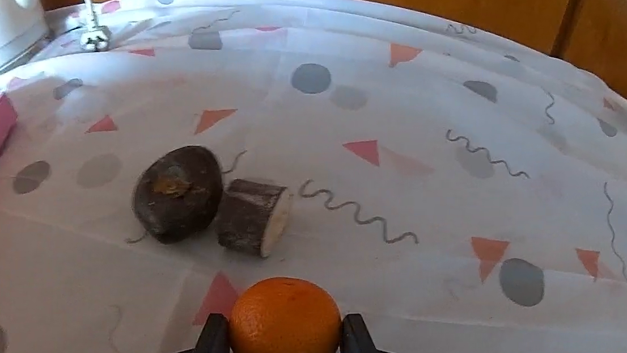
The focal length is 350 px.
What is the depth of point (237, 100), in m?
0.236
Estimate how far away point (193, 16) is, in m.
0.330
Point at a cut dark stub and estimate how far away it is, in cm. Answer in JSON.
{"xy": [252, 216], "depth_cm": 14.3}
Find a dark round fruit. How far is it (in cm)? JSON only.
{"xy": [177, 194], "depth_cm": 15.3}
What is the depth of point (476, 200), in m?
0.184
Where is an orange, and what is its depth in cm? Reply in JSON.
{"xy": [286, 327], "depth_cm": 10.6}
